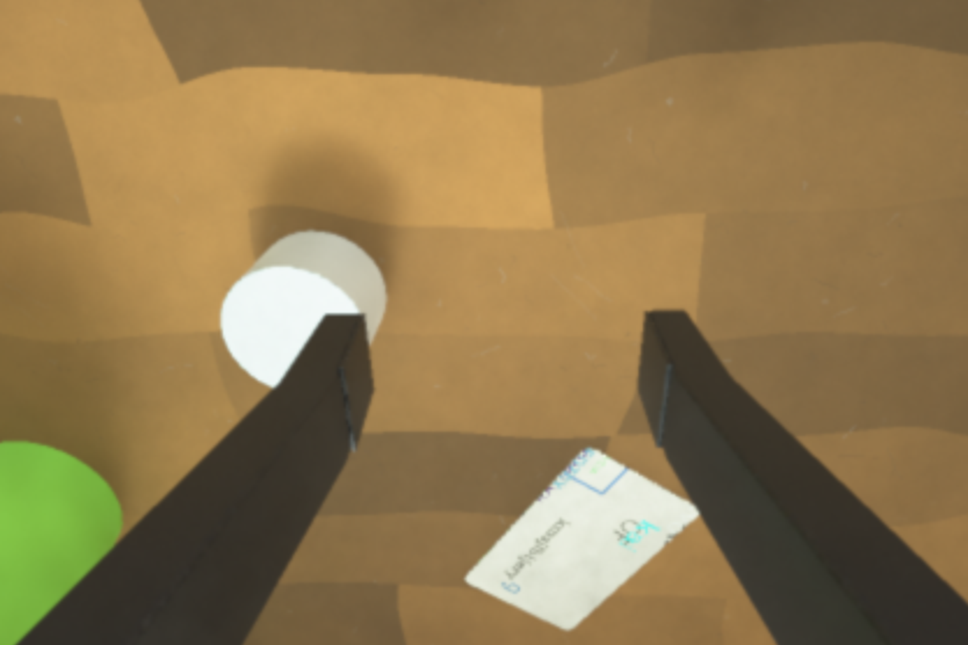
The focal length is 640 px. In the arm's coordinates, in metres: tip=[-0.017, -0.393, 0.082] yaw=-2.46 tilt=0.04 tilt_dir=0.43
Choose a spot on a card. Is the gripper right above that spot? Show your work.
Card: pixel (581, 539)
Spot straight below the gripper: (512, 249)
Offset right in the image ~ 0.027 m
Offset up in the image ~ -0.122 m
Image right, in the arm's axes = (cos(yaw), sin(yaw)) = (cos(-2.46), sin(-2.46)) = (-0.777, -0.630)
Image up, in the arm's axes = (-sin(yaw), cos(yaw)) = (0.630, -0.777)
Move = offset right * image right + offset up * image up = 0.027 * (-0.777, -0.630) + (-0.122) * (0.630, -0.777) = (-0.098, 0.078) m
New position = tip + move = (-0.017, -0.393) + (-0.098, 0.078) = (-0.115, -0.315) m
Length of the move = sqrt((-0.098)**2 + 0.078**2) = 0.125 m
Lined up (within 0.02 m)? 0.125 >= 0.02, so no
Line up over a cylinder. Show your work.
Cylinder: pixel (298, 300)
Spot straight below the gripper: (512, 249)
Offset right in the image ~ -0.059 m
Offset up in the image ~ -0.004 m
Image right, in the arm's axes = (cos(yaw), sin(yaw)) = (cos(-2.46), sin(-2.46)) = (-0.777, -0.630)
Image up, in the arm's axes = (-sin(yaw), cos(yaw)) = (0.630, -0.777)
Move = offset right * image right + offset up * image up = -0.059 * (-0.777, -0.630) + (-0.004) * (0.630, -0.777) = (0.043, 0.040) m
New position = tip + move = (-0.017, -0.393) + (0.043, 0.040) = (0.026, -0.353) m
Length of the move = sqrt(0.043**2 + 0.040**2) = 0.059 m
Lined up before moving (within 0.02 m)? 0.059 >= 0.02, so no
